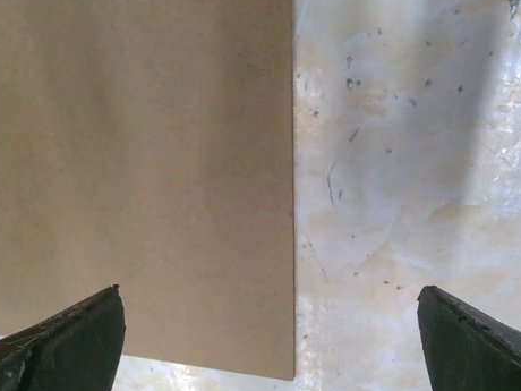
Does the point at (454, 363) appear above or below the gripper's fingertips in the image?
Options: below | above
below

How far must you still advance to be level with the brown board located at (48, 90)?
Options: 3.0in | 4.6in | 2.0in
3.0in

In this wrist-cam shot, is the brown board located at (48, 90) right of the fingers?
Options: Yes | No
No

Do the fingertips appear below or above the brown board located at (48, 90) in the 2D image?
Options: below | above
below

